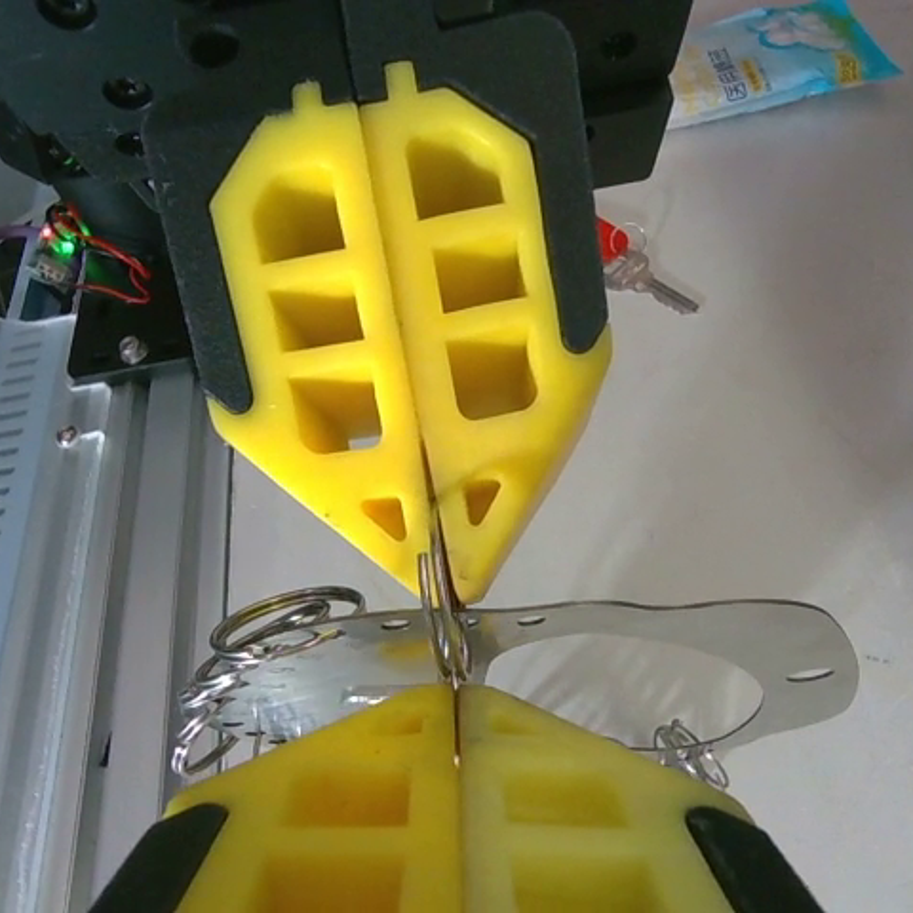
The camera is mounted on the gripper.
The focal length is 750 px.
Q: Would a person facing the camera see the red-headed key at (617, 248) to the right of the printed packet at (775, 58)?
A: yes
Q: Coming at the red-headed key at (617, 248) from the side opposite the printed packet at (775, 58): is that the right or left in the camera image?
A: left
